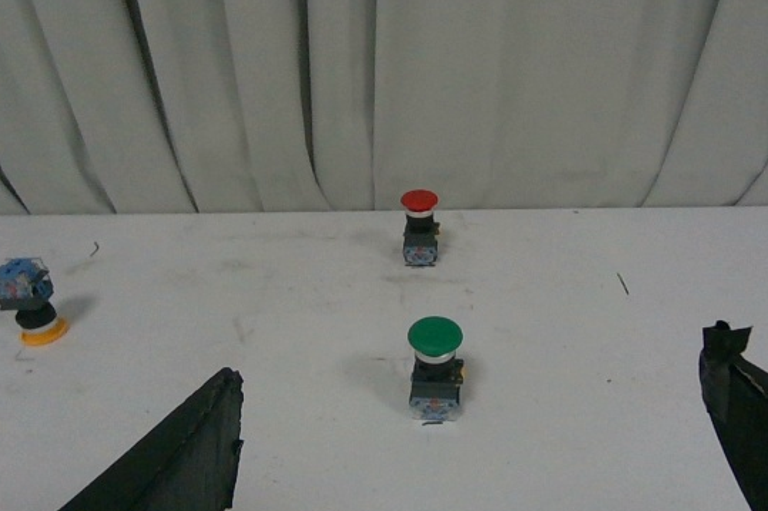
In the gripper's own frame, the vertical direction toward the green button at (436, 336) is down.
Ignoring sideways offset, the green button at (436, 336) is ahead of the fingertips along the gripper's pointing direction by 9.1 inches.
